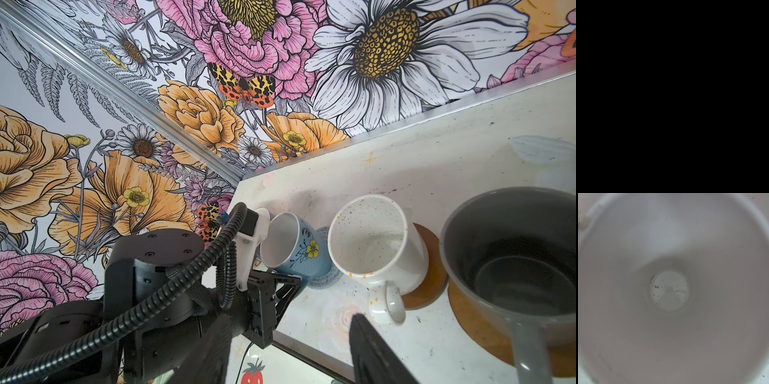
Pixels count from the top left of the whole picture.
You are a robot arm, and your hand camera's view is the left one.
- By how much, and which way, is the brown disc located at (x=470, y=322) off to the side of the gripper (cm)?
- Right by 18.3 centimeters.
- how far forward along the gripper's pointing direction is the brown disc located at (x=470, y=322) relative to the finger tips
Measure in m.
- Around 0.078 meters.
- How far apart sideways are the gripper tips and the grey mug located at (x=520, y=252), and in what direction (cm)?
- Right by 21.8 centimeters.
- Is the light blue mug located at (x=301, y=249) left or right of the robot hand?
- Right.
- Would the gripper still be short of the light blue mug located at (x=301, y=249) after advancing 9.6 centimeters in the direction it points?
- Yep.
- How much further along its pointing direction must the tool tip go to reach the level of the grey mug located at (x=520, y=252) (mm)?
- Around 96 millimeters.
